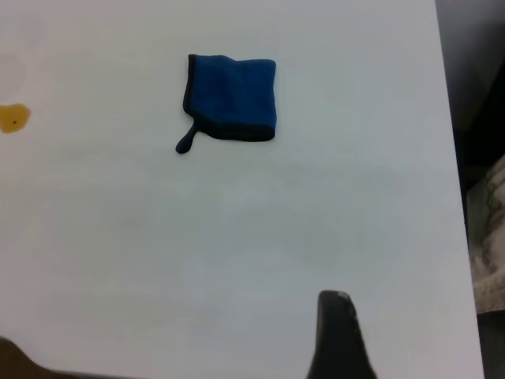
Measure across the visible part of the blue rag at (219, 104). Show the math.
True size: about 11.1 cm
Endpoints: (183, 104), (274, 106)
Apparent size = sqrt((274 - 183)^2 + (106 - 104)^2) = 91 px
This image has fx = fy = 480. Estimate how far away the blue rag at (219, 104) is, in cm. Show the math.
Distance = focal length * true size / apparent size = 480 * 11.1 / 91 = 58.5 cm
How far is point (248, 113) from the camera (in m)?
0.569
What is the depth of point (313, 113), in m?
0.584
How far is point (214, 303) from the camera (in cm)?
47.5
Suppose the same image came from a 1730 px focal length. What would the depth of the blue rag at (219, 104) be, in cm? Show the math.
Distance = focal length * true size / apparent size = 1730 * 11.1 / 91 = 211.0 cm
